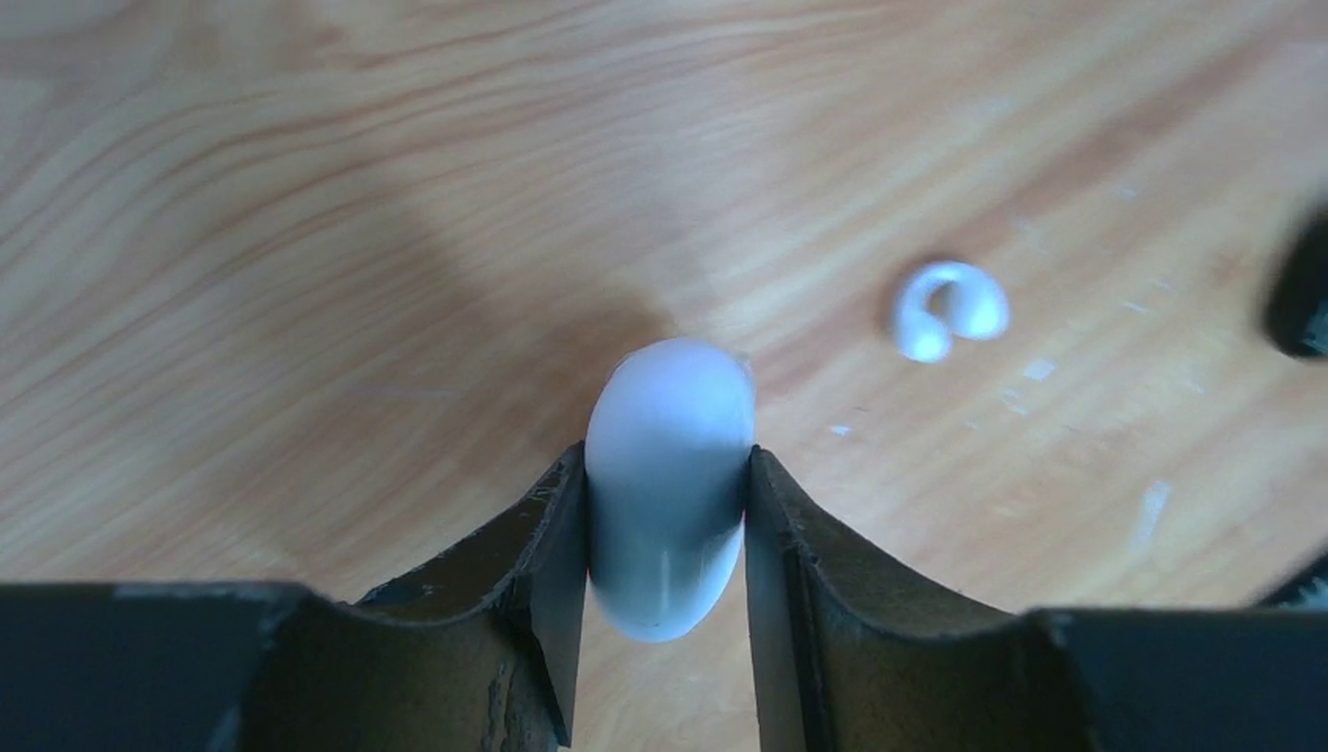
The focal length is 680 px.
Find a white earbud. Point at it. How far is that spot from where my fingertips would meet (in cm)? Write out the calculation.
Where the fingertips would meet: pixel (669, 462), depth ≈ 14.9 cm
White earbud: pixel (974, 296), depth ≈ 17.0 cm
Forward = object depth - fingertip depth = 17.0 - 14.9 = 2.1 cm
Right of the fingertips ≈ 7.6 cm
Down from the fingertips ≈ -3.9 cm
Straight-line distance = sqrt(forward^2 + right^2 + down^2) = sqrt(2.1^2 + 7.6^2 + (-3.9)^2) = 8.8 cm
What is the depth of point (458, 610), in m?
0.067
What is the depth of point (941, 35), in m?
0.149
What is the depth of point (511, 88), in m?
0.124
